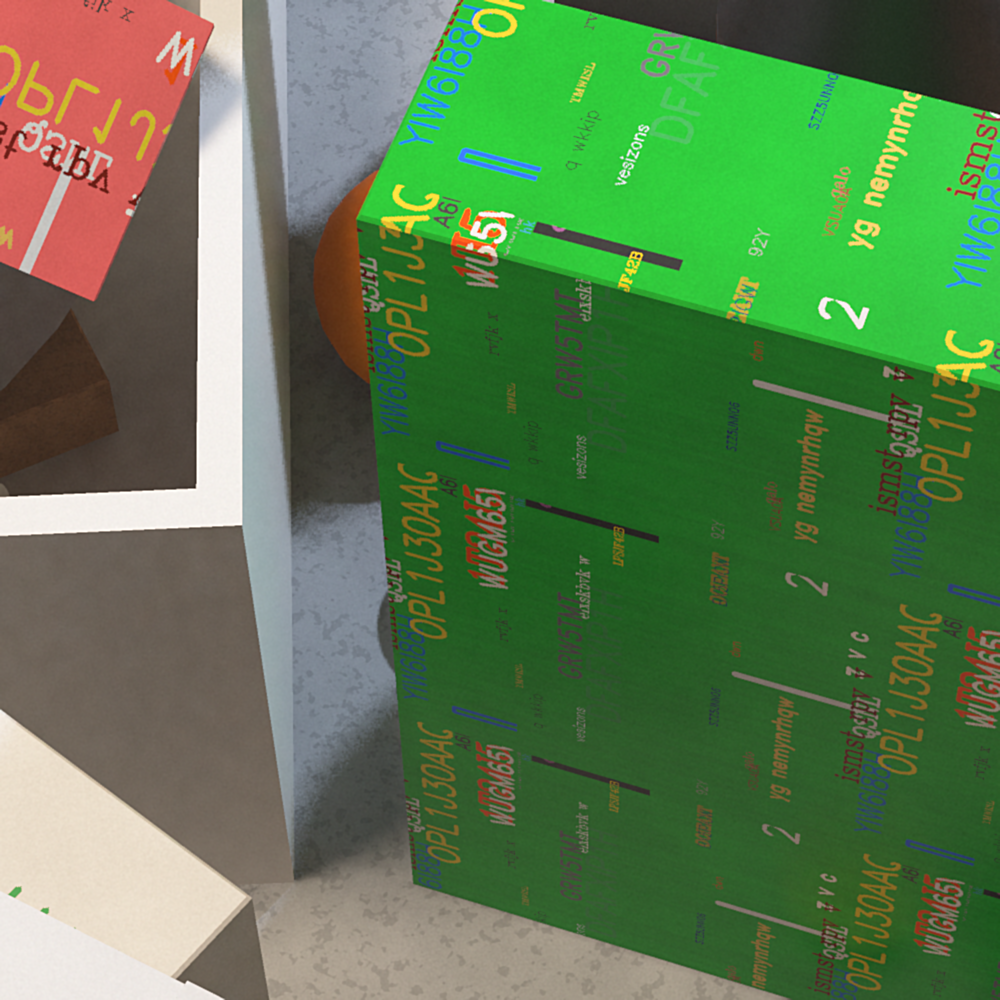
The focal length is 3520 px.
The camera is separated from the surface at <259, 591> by 32 in.
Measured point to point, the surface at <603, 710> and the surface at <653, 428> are 5 in apart.
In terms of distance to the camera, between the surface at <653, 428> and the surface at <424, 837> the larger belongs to the surface at <424, 837>.
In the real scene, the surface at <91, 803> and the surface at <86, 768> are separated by 6 in, point to point.
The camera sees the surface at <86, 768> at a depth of 34 in.
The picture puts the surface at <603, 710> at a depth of 31 in.
